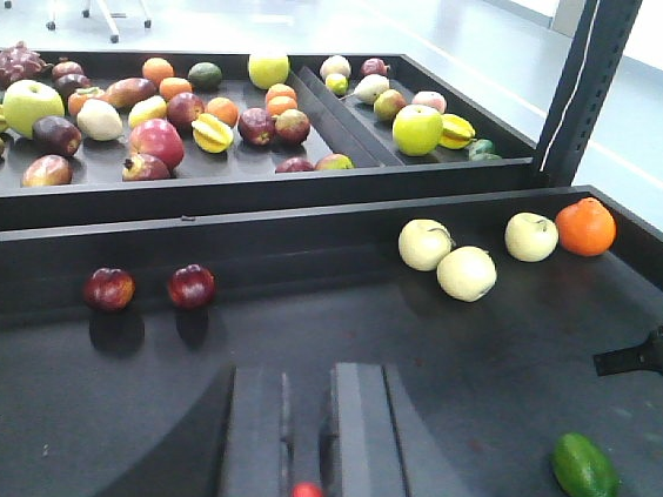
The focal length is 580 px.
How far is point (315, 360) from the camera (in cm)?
73.8
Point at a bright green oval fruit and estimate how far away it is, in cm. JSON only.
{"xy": [203, 75], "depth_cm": 145.3}
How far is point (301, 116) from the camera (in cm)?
122.7
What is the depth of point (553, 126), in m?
1.046
